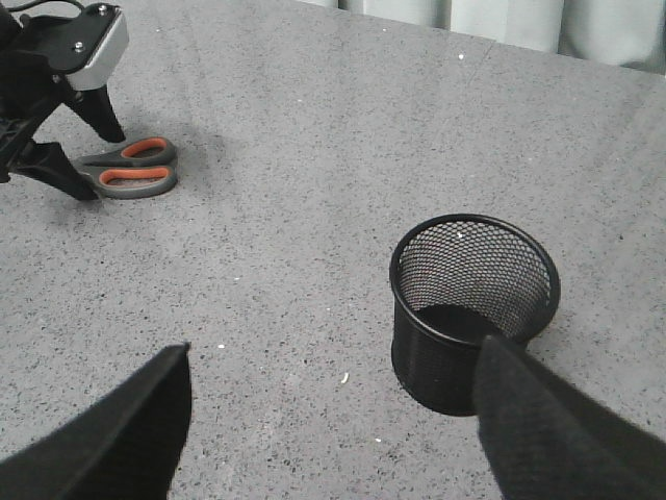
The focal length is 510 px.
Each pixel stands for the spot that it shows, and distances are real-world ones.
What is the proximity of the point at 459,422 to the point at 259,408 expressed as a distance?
12.6cm

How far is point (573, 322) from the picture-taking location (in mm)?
358

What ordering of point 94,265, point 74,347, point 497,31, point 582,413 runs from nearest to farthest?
1. point 582,413
2. point 74,347
3. point 94,265
4. point 497,31

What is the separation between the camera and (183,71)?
1.972 feet

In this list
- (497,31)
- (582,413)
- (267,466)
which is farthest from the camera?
(497,31)

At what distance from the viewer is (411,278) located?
1.039ft

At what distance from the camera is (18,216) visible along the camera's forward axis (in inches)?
17.75

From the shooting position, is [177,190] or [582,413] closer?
[582,413]

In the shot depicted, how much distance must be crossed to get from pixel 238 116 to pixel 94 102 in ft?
0.487

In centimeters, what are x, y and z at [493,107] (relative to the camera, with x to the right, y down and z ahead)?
(16.1, -13.5, 52.7)

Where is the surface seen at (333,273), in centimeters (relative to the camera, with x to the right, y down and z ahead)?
(-0.3, 2.7, 39.6)

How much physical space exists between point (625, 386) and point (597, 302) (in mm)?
64

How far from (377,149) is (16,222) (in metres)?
0.329

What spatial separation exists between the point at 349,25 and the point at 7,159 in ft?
1.433

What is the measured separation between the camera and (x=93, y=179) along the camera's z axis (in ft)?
1.507

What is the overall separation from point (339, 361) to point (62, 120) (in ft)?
1.347

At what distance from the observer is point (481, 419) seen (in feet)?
0.369

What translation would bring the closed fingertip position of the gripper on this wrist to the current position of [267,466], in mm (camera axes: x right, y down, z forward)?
(-42, 103, 187)

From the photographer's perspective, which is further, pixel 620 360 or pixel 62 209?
pixel 62 209

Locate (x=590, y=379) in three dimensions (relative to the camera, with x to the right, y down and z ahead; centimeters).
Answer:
(16.3, 9.0, 33.1)

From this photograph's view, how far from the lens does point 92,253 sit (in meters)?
0.420

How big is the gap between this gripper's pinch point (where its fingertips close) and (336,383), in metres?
0.227

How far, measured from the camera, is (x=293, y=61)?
1.983 ft

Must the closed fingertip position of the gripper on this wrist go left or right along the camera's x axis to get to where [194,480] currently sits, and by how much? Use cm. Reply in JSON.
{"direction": "left", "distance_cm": 8.4}

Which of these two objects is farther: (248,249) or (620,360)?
(248,249)

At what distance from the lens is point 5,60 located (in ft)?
1.159

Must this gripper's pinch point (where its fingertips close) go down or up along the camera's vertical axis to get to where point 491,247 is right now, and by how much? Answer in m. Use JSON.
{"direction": "up", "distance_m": 0.027}
